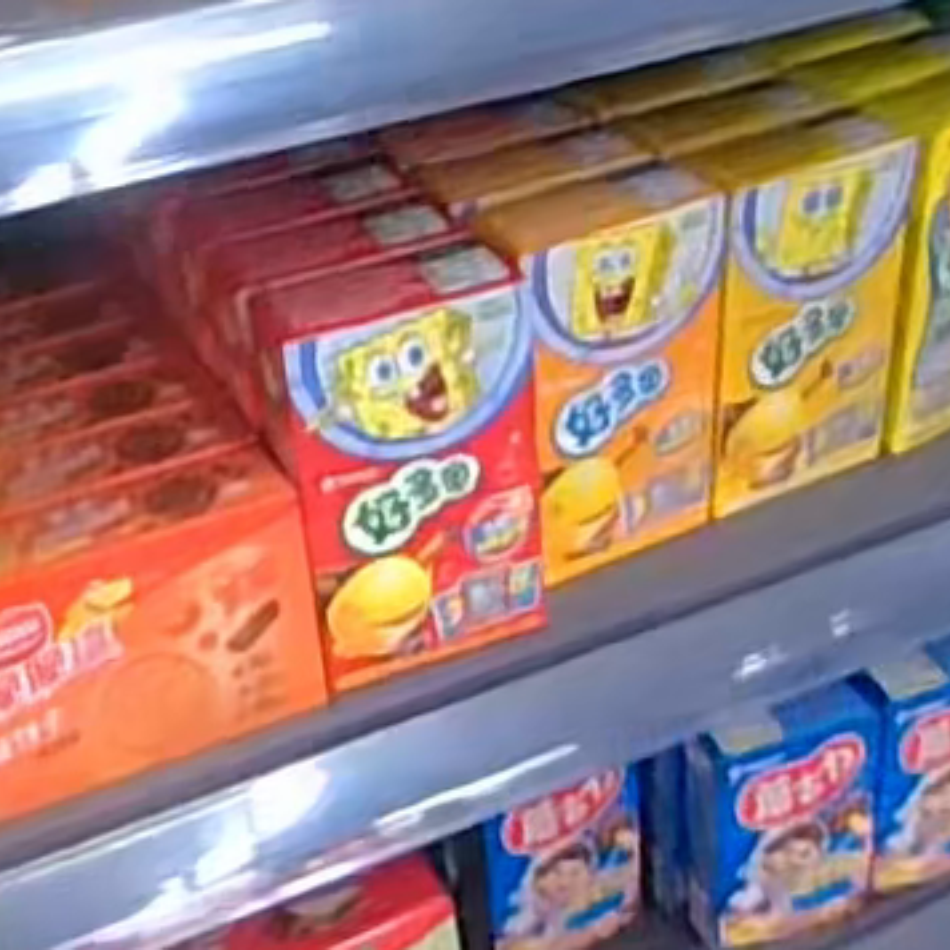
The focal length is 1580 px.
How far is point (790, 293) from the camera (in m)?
0.634
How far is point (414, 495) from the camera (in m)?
0.552
